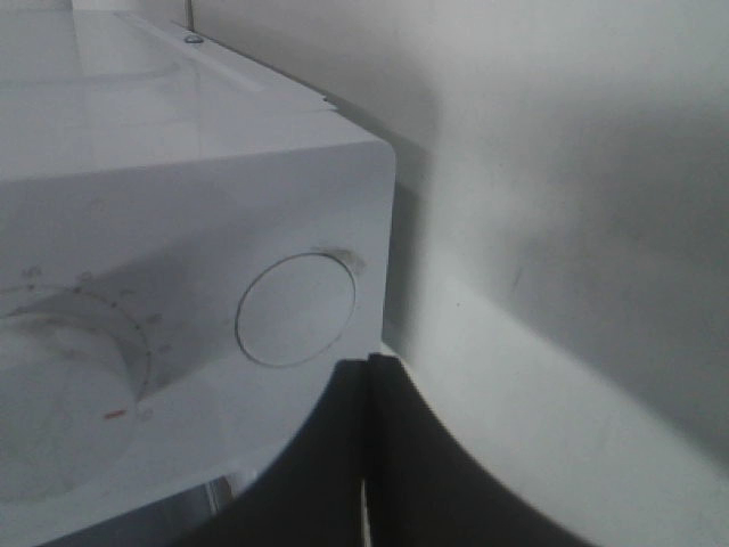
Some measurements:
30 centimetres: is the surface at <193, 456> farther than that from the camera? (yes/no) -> No
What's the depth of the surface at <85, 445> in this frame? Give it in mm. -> 119
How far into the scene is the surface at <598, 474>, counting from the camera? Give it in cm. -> 12.8
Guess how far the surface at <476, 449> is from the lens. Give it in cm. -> 16.7
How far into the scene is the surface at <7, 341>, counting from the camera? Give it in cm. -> 10.8
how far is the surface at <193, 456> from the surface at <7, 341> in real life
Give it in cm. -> 6.3
